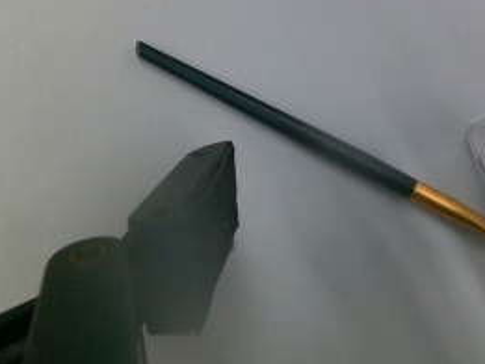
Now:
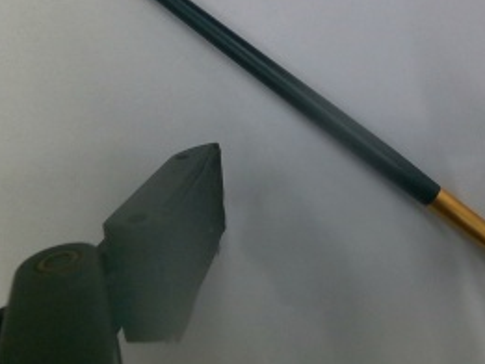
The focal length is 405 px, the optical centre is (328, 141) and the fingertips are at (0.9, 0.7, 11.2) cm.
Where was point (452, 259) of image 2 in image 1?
[436, 240]
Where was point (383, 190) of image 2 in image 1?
[369, 192]
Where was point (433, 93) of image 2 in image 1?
[397, 107]
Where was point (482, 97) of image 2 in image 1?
[437, 104]
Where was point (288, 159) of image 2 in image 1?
[286, 179]
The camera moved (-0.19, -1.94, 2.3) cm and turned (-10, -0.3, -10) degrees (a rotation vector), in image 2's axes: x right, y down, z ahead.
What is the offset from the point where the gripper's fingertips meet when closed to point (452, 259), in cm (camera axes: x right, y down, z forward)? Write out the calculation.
Match in image 1: (436, 240)
Lens distortion: small
Without the rotation = (436, 240) rotated by (10, 0.3, 10) degrees = (423, 185)
Disparity in y = 185 - 259 = -74 px
Pixels from centre = 185 - 141 = 44 px
Depth = (focal length · move down - pixels from centre · move ahead) / disparity = (405 · (-1.94) - 44 · 2.3) / (-74) = (-785.7 - 101.2) / (-74) = -886.9 / (-74) = 12.0 cm
Right of the camera = (x - centre x) · depth / focal length = (452 - 328) · 12.0 / 405 = 3.7 cm
Down from the camera = (y - centre y) · depth / focal length = (259 - 141) · 12.0 / 405 = 3.5 cm
Offset = (right, down, depth) - fingertips = (3.7, 3.5, 12.0) - (0.9, 0.7, 11.2) = (2.8, 2.8, 0.8) cm
Is that point where the fingertips would close? no
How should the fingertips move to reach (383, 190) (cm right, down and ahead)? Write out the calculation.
Match in image 1: (369, 192)
Lens distortion: small
Without the rotation = (369, 192) rotated by (10, 0.3, 10) degrees = (368, 128)
Disparity in y = 128 - 190 = -62 px
Pixels from centre = 128 - 141 = -13 px
Depth = (focal length · move down - pixels from centre · move ahead) / disparity = (405 · (-1.94) - (-13) · 2.3) / (-62) = (-785.7 - (-29.9)) / (-62) = -755.8 / (-62) = 12.2 cm
Right of the camera = (x - centre x) · depth / focal length = (383 - 328) · 12.2 / 405 = 1.7 cm
Down from the camera = (y - centre y) · depth / focal length = (190 - 141) · 12.2 / 405 = 1.5 cm
Offset = (right, down, depth) - fingertips = (1.7, 1.5, 12.2) - (0.9, 0.7, 11.2) = (0.8, 0.8, 1.0) cm
Is that point where the fingertips would close? maybe
